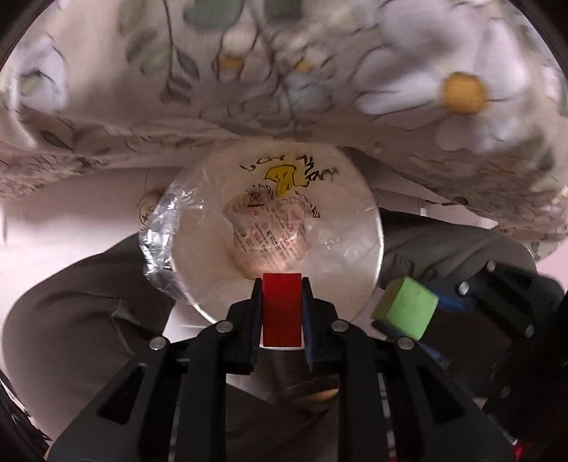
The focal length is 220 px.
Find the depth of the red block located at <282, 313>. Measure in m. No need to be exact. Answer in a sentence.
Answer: From the look of it, the red block located at <282, 313> is 0.10 meters from the camera.
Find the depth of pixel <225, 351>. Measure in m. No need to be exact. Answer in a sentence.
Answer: From the look of it, pixel <225, 351> is 0.07 meters from the camera.
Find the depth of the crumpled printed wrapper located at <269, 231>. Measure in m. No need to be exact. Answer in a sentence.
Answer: From the look of it, the crumpled printed wrapper located at <269, 231> is 0.50 meters from the camera.
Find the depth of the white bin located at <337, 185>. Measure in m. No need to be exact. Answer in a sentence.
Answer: From the look of it, the white bin located at <337, 185> is 0.27 meters from the camera.
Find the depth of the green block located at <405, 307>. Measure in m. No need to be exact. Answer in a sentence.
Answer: From the look of it, the green block located at <405, 307> is 0.11 meters from the camera.
